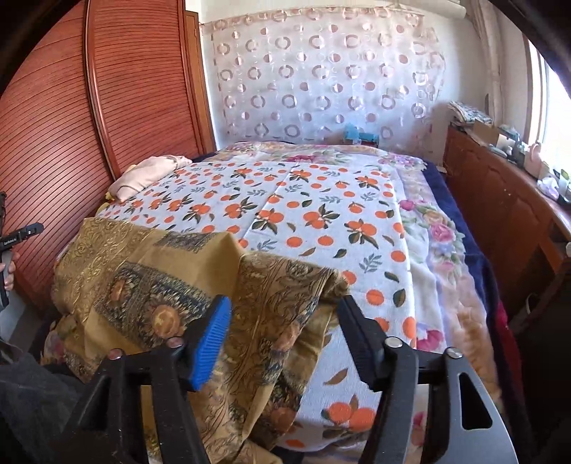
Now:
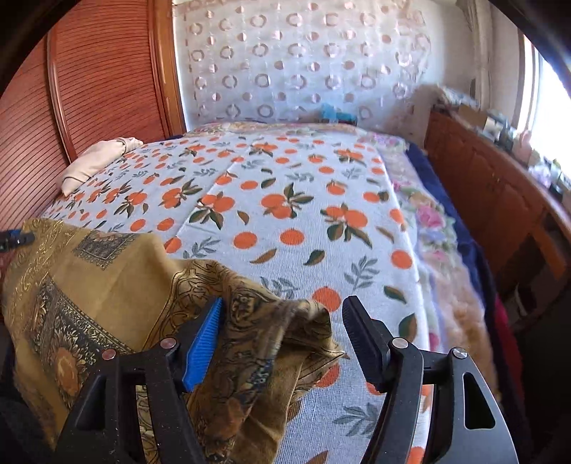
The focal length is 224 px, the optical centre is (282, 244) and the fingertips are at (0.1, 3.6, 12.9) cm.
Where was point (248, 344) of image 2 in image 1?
[305, 288]
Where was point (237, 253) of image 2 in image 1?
[290, 250]
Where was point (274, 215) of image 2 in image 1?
[312, 226]
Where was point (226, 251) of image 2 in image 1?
[282, 248]
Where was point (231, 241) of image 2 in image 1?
[284, 242]
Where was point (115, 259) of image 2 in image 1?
[204, 246]
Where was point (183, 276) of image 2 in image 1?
[258, 258]
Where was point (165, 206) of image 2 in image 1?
[229, 216]
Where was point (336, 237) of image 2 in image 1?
[354, 241]
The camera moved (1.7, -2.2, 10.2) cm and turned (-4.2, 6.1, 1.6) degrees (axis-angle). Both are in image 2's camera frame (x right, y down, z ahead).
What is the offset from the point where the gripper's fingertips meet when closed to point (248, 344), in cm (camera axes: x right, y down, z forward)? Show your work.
In image 1: (305, 288)
Lens distortion: too large to triangulate
Depth by eye: about 9.8 cm
Right of the camera: about -1.6 cm
Down from the camera: about 4.8 cm
From the fingertips = (right, down, depth) - fingertips = (-1.6, 4.8, 9.8) - (0.1, 3.6, 12.9) = (-1.7, 1.2, -3.1) cm
Between the fingers? maybe
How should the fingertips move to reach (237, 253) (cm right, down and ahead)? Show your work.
In image 1: (290, 250)
Lens distortion: small
With the camera's turn undone = (290, 250) rotated by (4.2, -6.1, -1.6) degrees = (266, 234)
Parallax in x = 266 - 237 = 29 px
Pixels from centre = 266 - 282 = -16 px
Depth = (focal length * move right - pixels from centre * move ahead) / parallax = (224 * 1.7 - (-16) * 10.2) / 29 = (380.8 - (-163.2)) / 29 = 544 / 29 = 18.8 cm
Right of the camera = (x - centre x) * depth / focal length = (237 - 282) * 18.8 / 224 = -3.8 cm
Down from the camera = (y - centre y) * depth / focal length = (253 - 244) * 18.8 / 224 = 0.8 cm
From the fingertips = (right, down, depth) - fingertips = (-3.8, 0.8, 18.8) - (0.1, 3.6, 12.9) = (-3.9, -2.8, 5.9) cm
Between the fingers? no
